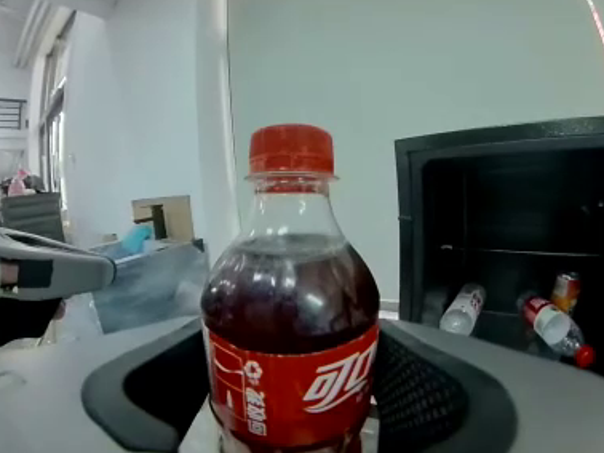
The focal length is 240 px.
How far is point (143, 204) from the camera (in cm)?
128.7
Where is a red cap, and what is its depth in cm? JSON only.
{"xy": [278, 148], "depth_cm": 8.5}
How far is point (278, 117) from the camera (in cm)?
110.2
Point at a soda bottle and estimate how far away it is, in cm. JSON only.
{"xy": [290, 304], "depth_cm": 6.9}
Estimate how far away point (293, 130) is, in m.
0.085
